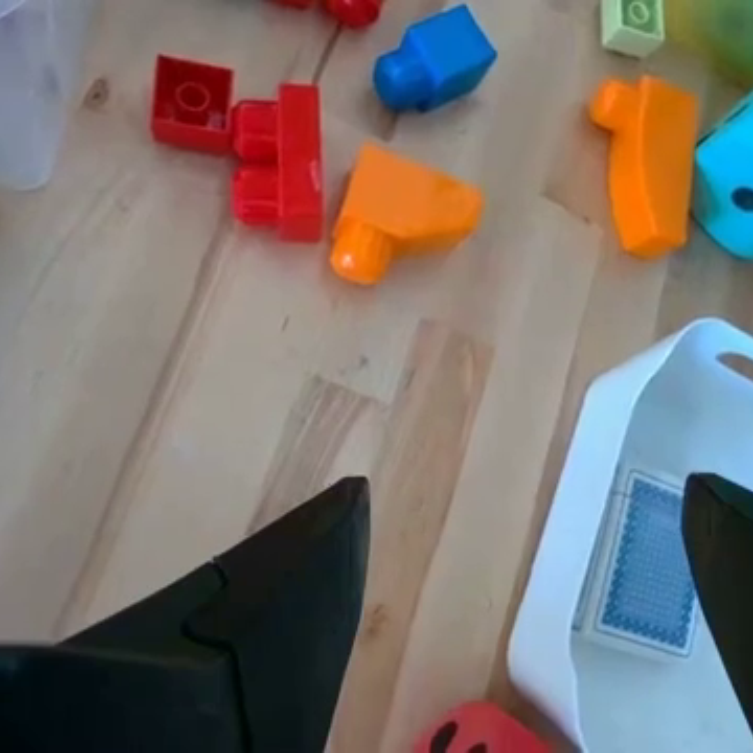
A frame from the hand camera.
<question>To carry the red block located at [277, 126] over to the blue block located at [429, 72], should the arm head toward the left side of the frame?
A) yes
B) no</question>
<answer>B</answer>
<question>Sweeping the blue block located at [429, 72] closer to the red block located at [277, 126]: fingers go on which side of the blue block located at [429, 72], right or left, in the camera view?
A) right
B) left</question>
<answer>A</answer>
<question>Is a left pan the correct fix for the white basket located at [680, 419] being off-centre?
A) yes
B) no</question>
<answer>B</answer>
